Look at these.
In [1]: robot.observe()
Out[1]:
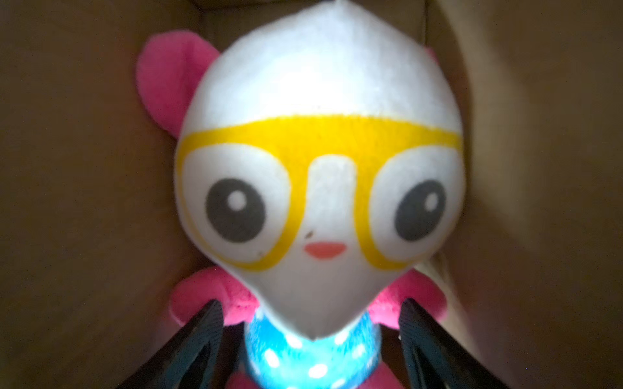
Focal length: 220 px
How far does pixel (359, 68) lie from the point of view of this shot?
about 6.4 centimetres
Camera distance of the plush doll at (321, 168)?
about 6.4 centimetres
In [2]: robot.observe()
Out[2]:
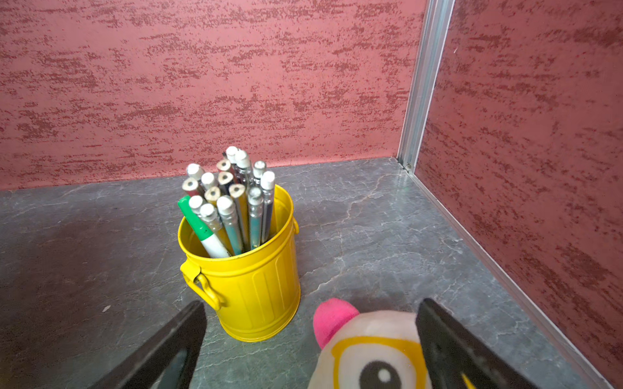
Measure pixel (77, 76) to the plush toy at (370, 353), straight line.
about 58.6 centimetres
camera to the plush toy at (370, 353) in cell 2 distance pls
about 13.1 centimetres
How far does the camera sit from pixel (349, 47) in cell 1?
about 6.4 centimetres
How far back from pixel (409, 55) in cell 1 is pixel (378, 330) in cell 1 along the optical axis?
about 3.7 centimetres
